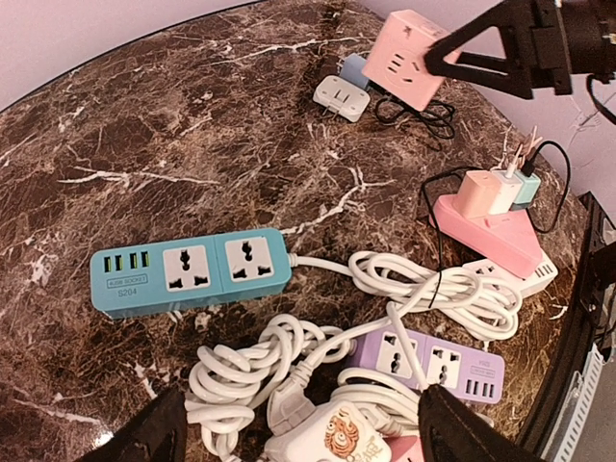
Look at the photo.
Along its own axes, the gripper should go toward the pink plug @ (405,448) by 6.9 centimeters to the right and 12.2 centimeters down.
Between the blue power strip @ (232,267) and the pink block @ (503,238), my fingertips are closest to the blue power strip.
The gripper's remaining advance to be level with the pink plug @ (405,448) is 4.7 centimeters.
